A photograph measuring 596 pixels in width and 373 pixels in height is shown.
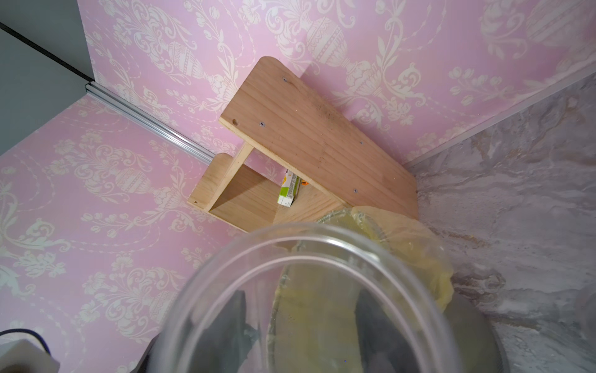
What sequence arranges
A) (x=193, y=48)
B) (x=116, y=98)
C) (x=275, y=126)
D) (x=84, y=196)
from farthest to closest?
1. (x=116, y=98)
2. (x=84, y=196)
3. (x=193, y=48)
4. (x=275, y=126)

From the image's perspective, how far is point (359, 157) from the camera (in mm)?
464

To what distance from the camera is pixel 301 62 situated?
0.502 m

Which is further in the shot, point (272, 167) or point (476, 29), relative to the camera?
point (272, 167)

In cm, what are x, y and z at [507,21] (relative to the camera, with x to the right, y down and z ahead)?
(36.9, -26.5, 36.7)

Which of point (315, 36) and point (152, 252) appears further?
point (152, 252)

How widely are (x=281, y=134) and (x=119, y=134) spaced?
70.0 centimetres

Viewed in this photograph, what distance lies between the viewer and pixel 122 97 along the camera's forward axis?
744 millimetres

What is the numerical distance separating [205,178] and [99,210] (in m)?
0.318

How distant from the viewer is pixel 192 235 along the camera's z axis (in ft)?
2.408

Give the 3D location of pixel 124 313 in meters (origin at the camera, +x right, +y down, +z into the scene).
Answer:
(-0.476, 0.334, 0.573)

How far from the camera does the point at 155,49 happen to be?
570 mm

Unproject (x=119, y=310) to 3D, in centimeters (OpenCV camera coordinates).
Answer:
(-48.8, 32.4, 57.0)

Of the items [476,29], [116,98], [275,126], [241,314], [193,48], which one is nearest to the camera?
[241,314]

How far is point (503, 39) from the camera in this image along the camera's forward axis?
385 mm

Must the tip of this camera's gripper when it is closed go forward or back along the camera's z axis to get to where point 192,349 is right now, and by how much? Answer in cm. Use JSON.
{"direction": "back", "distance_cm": 2.8}

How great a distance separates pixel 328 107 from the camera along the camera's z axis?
46.8cm

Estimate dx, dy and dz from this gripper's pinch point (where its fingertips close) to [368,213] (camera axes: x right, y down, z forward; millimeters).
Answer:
(89, -15, 170)

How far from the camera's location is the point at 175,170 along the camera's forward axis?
78.5 cm

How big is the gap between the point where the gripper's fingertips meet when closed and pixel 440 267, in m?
0.181

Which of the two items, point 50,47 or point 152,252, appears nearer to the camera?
point 152,252

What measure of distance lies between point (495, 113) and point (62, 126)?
119.1 cm

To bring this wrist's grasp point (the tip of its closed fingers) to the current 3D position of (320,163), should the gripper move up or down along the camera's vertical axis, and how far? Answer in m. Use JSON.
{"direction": "up", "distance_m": 0.084}

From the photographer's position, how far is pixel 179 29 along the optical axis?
1.692 ft

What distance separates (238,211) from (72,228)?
44.4 cm

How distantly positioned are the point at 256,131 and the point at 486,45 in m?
0.463

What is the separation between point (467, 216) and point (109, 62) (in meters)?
1.032
